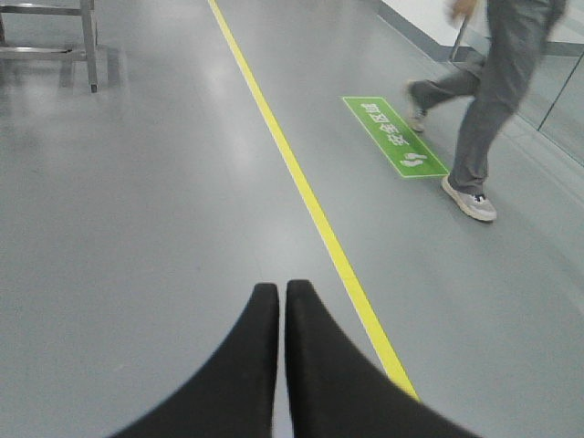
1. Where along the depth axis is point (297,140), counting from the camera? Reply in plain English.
The camera is 212cm from point (297,140).
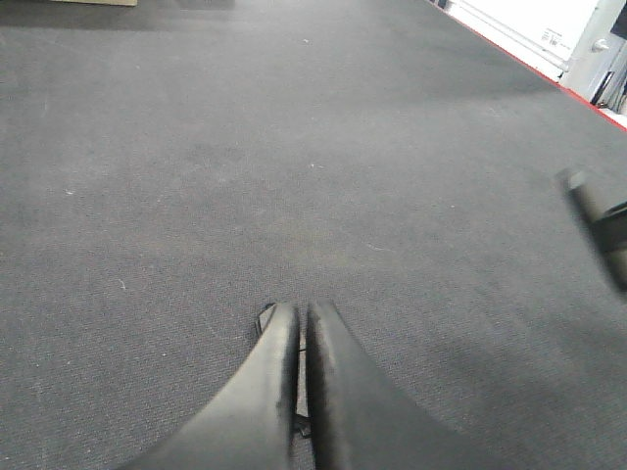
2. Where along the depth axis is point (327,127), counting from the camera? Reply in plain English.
The camera is 69cm from point (327,127).
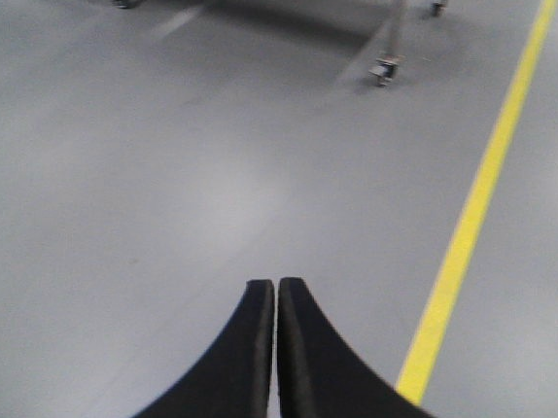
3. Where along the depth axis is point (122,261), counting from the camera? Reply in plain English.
The camera is 135cm from point (122,261).
